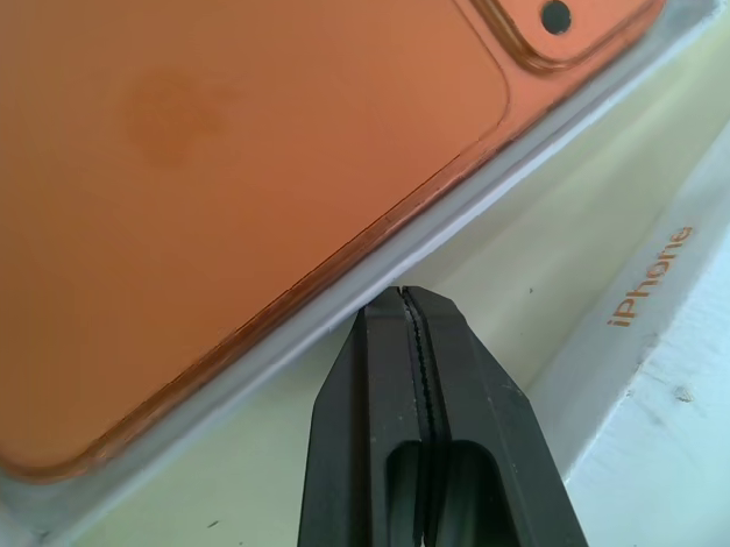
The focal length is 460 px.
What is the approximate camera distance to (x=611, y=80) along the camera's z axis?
97mm

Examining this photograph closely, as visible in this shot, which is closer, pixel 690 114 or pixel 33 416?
pixel 33 416

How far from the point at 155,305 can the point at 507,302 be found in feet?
0.25

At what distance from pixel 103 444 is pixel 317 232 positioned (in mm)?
53

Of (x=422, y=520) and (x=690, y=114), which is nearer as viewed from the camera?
(x=422, y=520)

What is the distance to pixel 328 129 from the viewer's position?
0.277ft

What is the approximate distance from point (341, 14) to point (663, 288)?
9.4 cm

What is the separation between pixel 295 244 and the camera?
0.08 metres

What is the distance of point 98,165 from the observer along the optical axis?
0.08 meters

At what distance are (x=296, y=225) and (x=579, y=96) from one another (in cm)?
6.5

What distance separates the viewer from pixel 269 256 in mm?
83

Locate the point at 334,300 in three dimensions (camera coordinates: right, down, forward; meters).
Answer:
(-0.006, 0.005, 0.087)

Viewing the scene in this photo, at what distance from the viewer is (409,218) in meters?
0.09

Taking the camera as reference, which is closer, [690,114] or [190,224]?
[190,224]

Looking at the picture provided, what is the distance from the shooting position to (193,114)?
81 mm

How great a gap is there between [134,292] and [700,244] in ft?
0.42

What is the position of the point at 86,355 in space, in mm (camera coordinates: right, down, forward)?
(-48, 14, 79)

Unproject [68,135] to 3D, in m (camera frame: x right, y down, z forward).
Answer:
(-0.051, -0.024, 0.078)

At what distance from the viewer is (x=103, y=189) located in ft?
0.26

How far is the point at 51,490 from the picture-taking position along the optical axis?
7.6cm

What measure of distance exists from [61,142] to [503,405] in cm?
8.4
